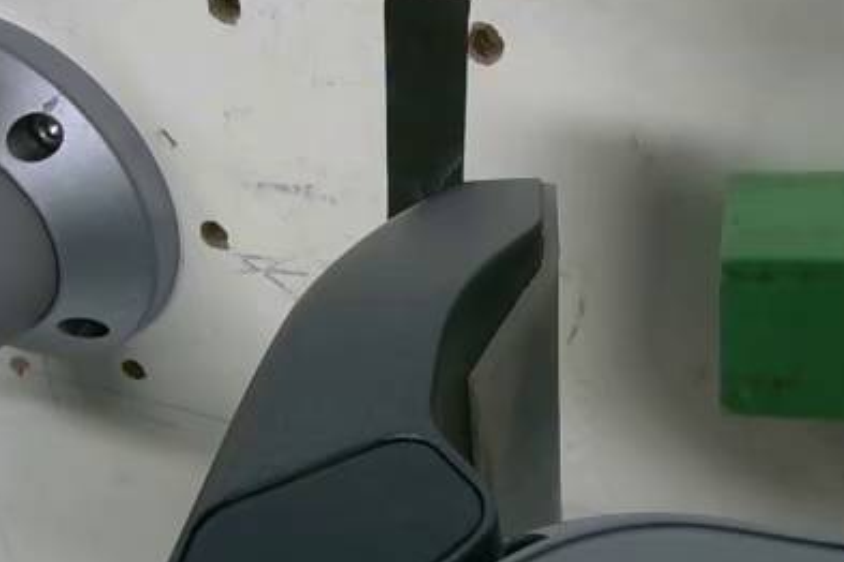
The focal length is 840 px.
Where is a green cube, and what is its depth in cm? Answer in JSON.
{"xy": [830, 252], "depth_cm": 15.3}
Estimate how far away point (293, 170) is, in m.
0.22
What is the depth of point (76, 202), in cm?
21.7
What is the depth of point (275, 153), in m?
0.21
